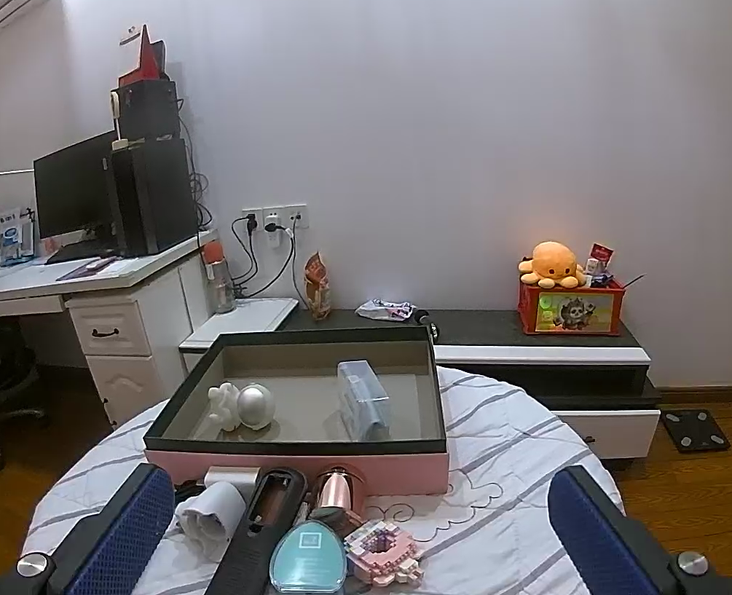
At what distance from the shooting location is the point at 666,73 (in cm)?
116.2

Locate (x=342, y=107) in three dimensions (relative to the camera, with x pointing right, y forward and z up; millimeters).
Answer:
(-75, 1416, 642)

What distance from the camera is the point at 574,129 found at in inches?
51.43

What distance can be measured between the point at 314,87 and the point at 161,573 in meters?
1.46

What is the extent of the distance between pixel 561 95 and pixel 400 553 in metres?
1.45

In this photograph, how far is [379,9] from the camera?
1.28 m

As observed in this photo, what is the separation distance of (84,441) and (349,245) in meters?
1.37

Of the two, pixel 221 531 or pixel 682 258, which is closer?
pixel 221 531

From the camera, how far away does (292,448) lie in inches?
14.11

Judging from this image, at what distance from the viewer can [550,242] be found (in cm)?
144.7

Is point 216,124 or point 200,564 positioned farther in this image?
point 216,124

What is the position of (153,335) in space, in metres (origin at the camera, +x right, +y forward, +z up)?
(-0.641, 1.246, -0.104)

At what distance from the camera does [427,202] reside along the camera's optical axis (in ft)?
4.86

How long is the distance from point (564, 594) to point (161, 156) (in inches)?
60.45

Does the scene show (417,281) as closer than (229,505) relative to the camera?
No

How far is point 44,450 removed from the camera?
4.860 ft

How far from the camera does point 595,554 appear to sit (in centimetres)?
7.6

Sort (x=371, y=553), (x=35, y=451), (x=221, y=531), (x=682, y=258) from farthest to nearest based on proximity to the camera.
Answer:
(x=35, y=451)
(x=682, y=258)
(x=221, y=531)
(x=371, y=553)

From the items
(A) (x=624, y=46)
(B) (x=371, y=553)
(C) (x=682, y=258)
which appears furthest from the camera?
(C) (x=682, y=258)

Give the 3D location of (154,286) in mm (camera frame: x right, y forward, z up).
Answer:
(-644, 1269, 44)

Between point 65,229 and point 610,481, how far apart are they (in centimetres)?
196.1

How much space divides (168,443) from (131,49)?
4.661ft

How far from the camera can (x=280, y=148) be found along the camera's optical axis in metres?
1.50
